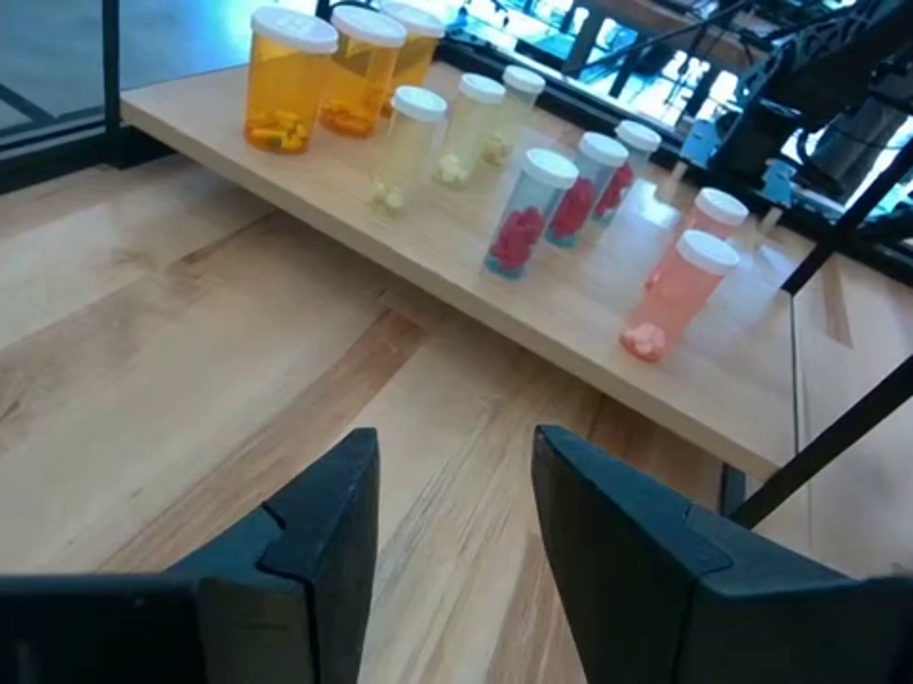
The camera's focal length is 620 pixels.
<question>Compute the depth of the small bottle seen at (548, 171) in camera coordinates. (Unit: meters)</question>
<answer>Approximately 0.276 meters.</answer>
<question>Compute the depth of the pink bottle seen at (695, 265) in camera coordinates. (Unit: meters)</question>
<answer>Approximately 0.265 meters.</answer>
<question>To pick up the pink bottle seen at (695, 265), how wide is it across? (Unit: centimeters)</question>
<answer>About 2.3 centimeters.</answer>
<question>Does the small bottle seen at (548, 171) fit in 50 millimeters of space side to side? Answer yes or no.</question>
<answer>Yes.</answer>
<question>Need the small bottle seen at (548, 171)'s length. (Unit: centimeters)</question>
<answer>6.3 centimeters, roughly.</answer>
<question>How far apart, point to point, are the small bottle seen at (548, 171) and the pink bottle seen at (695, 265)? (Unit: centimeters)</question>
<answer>It comes to 7.5 centimeters.</answer>
